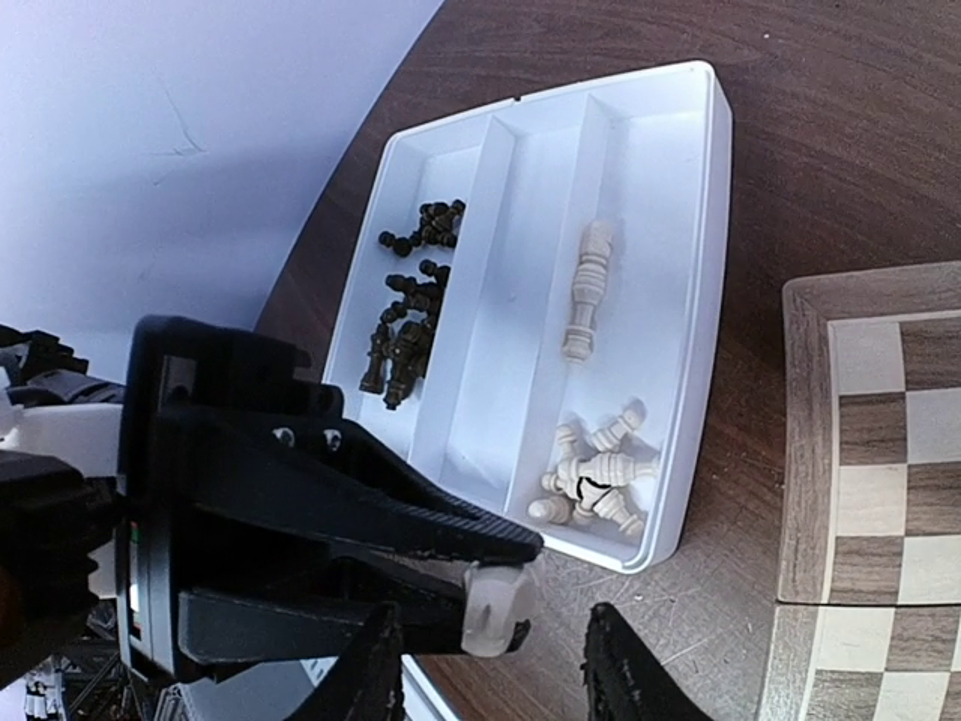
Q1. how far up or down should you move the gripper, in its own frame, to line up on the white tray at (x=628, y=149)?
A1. Move 88 millimetres up.

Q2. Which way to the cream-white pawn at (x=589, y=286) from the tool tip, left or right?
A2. The answer is right.

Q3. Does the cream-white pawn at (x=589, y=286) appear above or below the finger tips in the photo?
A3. In the photo, the cream-white pawn at (x=589, y=286) is above the finger tips.

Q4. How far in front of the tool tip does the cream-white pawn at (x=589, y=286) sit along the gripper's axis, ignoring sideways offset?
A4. Roughly 209 millimetres.

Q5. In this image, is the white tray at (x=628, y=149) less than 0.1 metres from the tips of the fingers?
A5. Nope.

